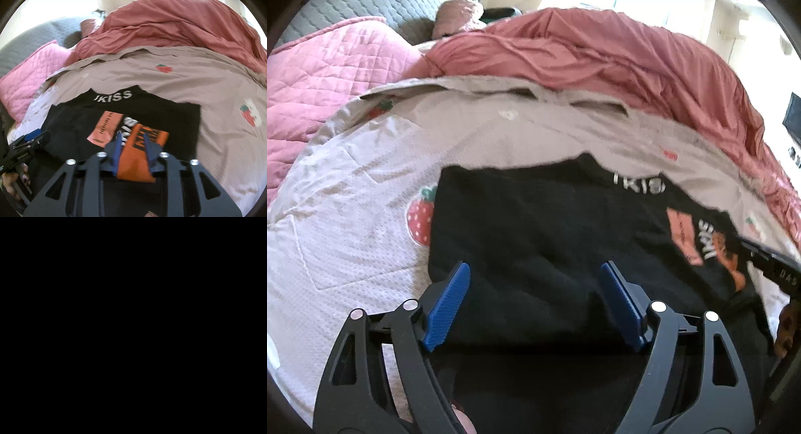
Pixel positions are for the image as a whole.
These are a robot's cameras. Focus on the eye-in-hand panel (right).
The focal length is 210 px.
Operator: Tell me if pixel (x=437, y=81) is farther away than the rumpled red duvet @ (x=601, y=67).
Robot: no
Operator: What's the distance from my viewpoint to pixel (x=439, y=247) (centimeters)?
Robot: 13.2 cm, roughly.
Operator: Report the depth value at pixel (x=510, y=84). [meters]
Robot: About 0.372 m from the camera.
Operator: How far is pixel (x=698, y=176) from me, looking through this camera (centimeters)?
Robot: 31.2 cm, roughly.
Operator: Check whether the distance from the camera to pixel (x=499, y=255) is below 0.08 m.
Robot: no
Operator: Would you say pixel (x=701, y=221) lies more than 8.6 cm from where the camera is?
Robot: yes
